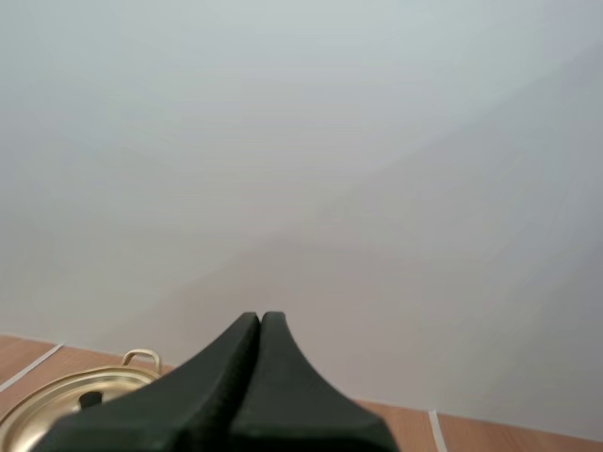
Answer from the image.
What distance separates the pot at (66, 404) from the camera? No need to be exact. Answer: 39cm
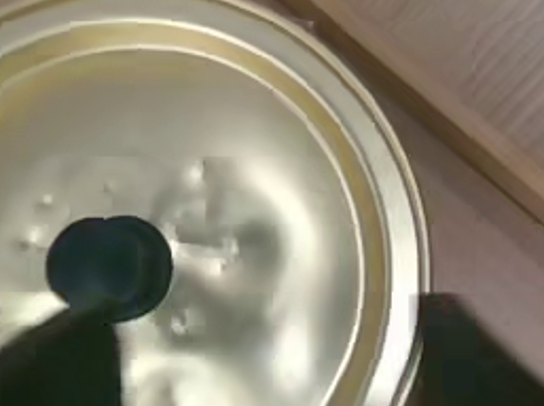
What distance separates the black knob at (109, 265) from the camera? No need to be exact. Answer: 23cm
